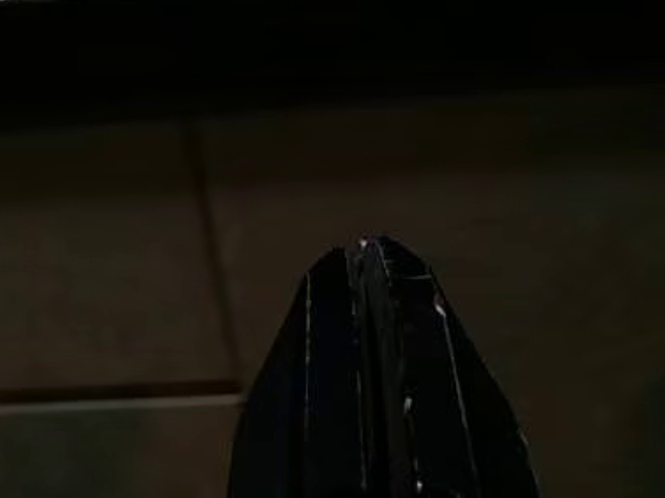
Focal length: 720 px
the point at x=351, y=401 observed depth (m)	0.08
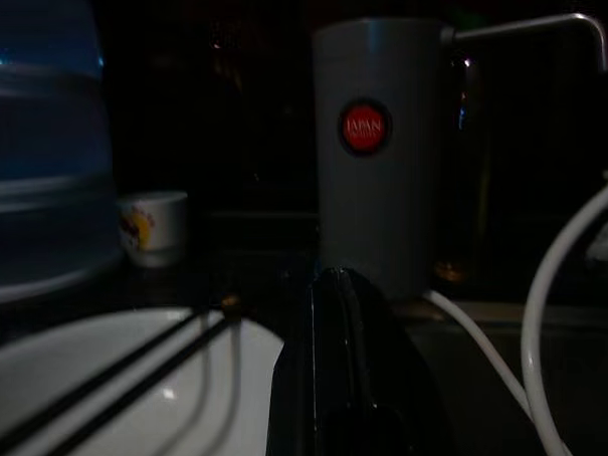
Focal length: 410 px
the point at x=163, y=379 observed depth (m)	0.17
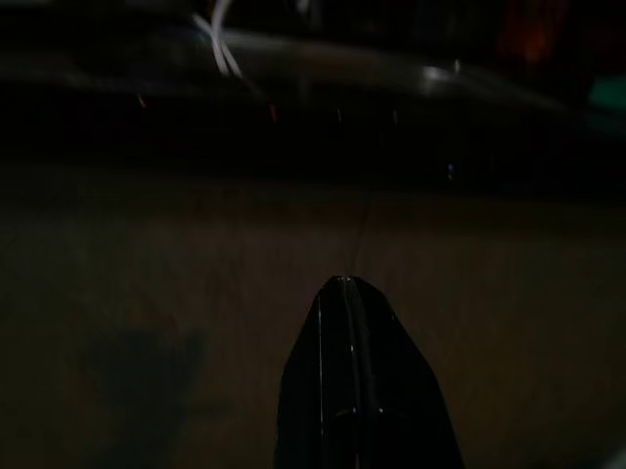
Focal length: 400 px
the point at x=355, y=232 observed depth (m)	0.33
